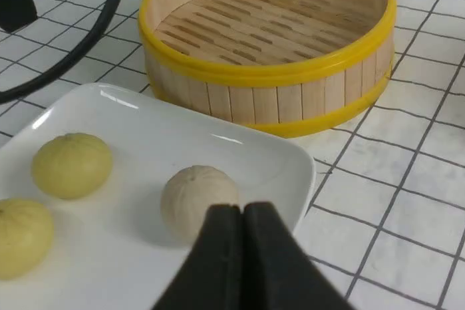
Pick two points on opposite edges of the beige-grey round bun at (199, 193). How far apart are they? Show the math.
Physical size: about 4.9 cm
Endpoints: (166, 223), (224, 173)
Size in pixels = sqrt((224 - 166)^2 + (223 - 173)^2) = 77 px
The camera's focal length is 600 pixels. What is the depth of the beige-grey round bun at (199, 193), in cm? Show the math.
Distance = focal length * physical size / size in pixels = 600 * 4.9 / 77 = 38.2 cm
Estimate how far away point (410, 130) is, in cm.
47.3
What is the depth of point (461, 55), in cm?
54.9
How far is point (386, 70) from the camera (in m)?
0.514
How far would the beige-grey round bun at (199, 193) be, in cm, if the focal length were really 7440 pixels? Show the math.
Distance = focal length * physical size / size in pixels = 7440 * 4.9 / 77 = 473.5 cm
